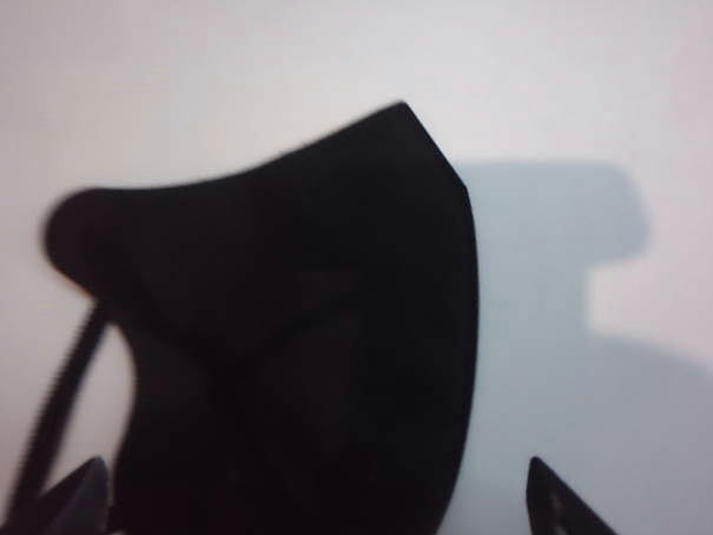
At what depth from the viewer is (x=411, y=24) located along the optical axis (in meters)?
0.144

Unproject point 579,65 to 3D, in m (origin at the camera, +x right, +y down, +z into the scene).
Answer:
(0.057, -0.051, 0.135)

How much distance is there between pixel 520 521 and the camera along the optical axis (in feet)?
0.421

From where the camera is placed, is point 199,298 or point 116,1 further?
point 116,1

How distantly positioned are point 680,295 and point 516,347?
4.0cm

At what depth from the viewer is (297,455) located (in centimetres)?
13.3

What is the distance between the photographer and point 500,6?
0.140m

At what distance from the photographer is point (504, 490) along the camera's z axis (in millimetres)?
129

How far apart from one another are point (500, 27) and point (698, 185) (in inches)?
2.48

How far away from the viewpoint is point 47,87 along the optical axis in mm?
160

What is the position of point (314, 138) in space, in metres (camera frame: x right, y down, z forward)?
(-0.011, -0.035, 0.145)

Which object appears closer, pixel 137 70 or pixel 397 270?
pixel 397 270

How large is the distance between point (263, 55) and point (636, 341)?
122 millimetres

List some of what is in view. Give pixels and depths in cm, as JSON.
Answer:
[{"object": "mask", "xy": [311, 357], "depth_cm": 13.5}]

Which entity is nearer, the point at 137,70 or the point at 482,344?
the point at 482,344

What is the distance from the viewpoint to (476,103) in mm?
139

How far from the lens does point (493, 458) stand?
13.0 centimetres

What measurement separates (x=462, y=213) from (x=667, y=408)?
6.6 cm
